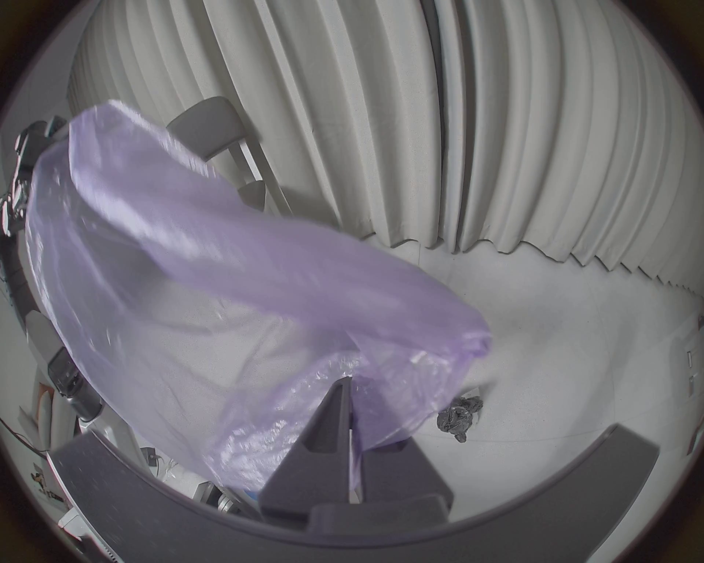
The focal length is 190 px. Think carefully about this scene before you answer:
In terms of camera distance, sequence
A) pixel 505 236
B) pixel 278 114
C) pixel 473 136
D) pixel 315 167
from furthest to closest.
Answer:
pixel 315 167 > pixel 505 236 > pixel 278 114 > pixel 473 136

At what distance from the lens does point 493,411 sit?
0.376m

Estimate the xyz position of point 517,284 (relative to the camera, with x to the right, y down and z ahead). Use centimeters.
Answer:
(63.3, 1.2, 58.1)

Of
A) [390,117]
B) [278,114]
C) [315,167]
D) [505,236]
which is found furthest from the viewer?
[315,167]

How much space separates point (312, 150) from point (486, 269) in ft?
2.830

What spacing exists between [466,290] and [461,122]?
1.770 ft

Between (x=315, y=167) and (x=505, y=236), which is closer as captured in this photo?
(x=505, y=236)

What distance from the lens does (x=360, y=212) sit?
826 mm

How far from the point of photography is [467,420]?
0.975ft

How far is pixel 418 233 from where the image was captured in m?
0.775

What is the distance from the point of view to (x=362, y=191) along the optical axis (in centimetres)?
76.0

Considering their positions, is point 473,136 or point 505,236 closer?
point 473,136

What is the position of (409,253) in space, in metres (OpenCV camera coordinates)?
(0.255, -0.123, 0.806)

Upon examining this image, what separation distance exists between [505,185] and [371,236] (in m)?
0.623

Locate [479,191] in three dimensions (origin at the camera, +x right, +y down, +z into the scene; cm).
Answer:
(42.3, -29.8, 51.8)

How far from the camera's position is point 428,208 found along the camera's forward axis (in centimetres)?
64.2

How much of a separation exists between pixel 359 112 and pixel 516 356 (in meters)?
0.902

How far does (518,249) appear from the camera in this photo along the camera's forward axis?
0.667m

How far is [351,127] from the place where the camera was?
55.9 centimetres

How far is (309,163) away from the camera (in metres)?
0.716

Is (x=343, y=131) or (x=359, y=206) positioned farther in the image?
(x=359, y=206)

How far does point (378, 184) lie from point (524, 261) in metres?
0.687

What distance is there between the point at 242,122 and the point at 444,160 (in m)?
0.714
